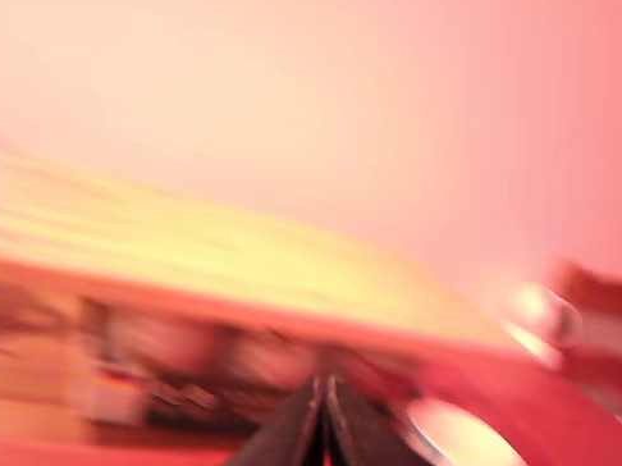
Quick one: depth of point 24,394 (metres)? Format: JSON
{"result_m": 0.447}
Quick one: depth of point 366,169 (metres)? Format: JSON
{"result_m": 0.843}
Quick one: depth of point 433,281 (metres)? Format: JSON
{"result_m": 0.669}
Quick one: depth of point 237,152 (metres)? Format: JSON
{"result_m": 0.775}
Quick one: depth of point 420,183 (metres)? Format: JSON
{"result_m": 0.878}
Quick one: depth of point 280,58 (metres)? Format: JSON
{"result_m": 0.750}
